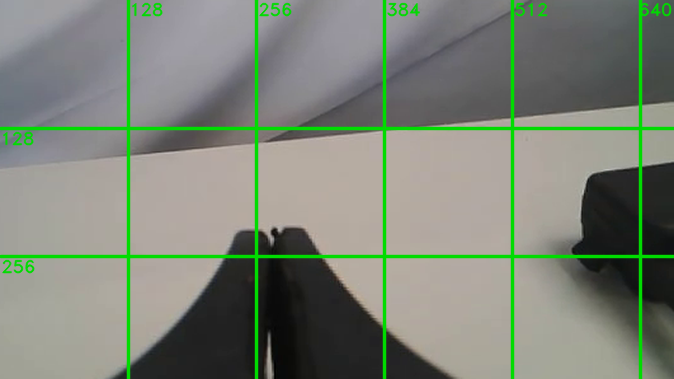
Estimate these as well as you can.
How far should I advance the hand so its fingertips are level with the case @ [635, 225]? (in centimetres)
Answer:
25.4
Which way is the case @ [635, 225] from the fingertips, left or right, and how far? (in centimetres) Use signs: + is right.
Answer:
23.3
